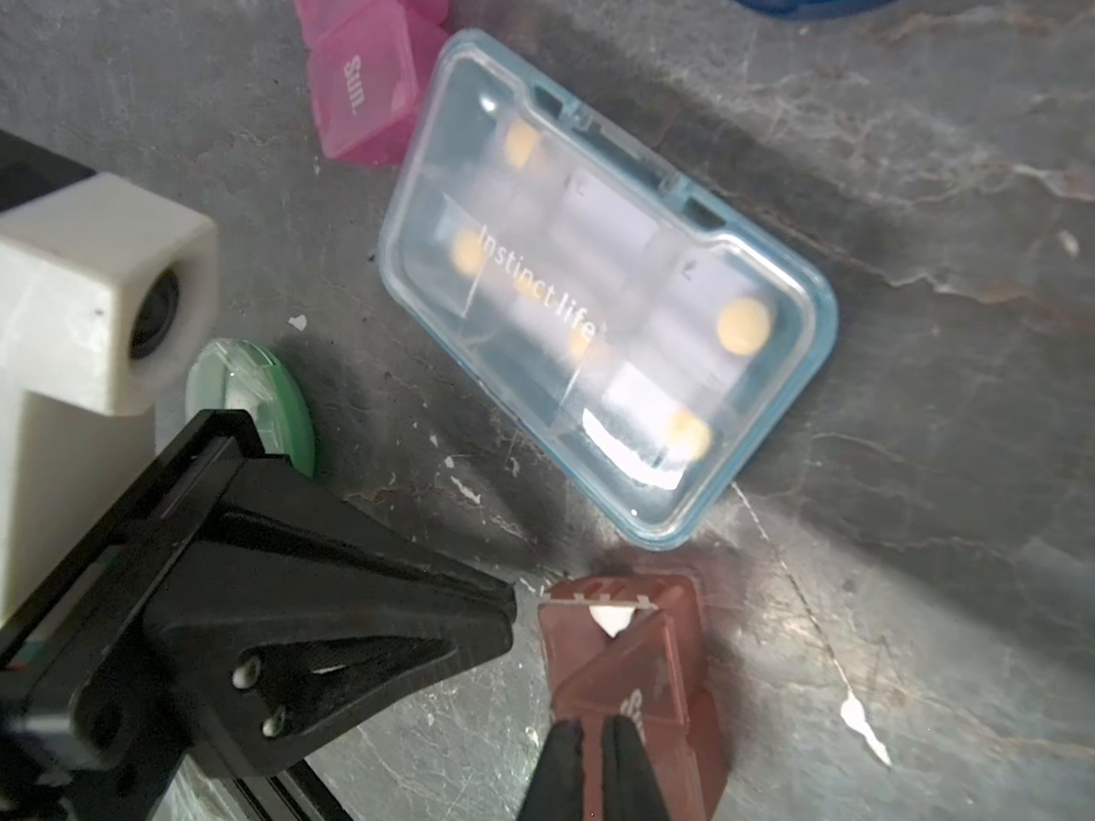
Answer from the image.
the blue-grey pillbox at x=604, y=325 width estimate: 68 mm
straight-line distance the pink pillbox at x=365, y=42 to the tabletop at x=1073, y=486: 186 mm
distance the blue-grey pillbox at x=604, y=325 to the small brown pillbox at x=629, y=653: 74 mm
proximity winner the small brown pillbox at x=629, y=653 vs the tabletop at x=1073, y=486: the tabletop
